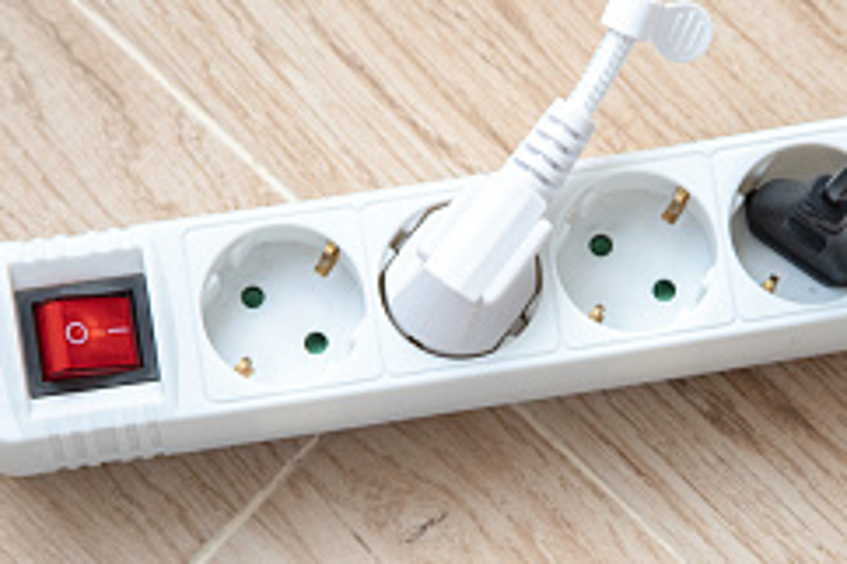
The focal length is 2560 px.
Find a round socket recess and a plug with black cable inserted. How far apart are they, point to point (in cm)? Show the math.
Round socket recess: at (635, 253), depth ≈ 64.0 cm
Plug with black cable inserted: at (810, 229), depth ≈ 61.7 cm
Difference across the image ≈ 4.2 cm
Depth difference = 64.0 − 61.7 = 2.3 cm
Straight-line distance = √(difference across the image² + depth difference²) = √(4.2² + 2.3²) = 4.8 cm
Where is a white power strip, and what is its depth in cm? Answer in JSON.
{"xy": [341, 341], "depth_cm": 63.2}
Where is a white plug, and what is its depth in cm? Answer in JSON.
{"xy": [484, 246], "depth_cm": 59.6}
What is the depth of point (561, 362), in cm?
62.1
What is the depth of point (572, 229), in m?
0.637
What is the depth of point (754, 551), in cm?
64.9
